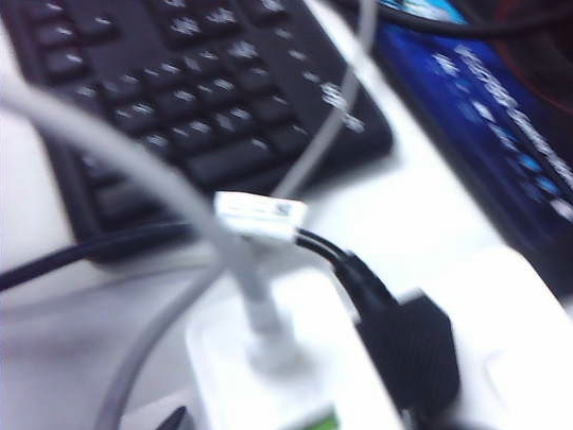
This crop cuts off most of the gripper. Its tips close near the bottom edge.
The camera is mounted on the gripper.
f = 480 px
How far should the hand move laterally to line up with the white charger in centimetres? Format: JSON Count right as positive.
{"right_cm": 0.3}
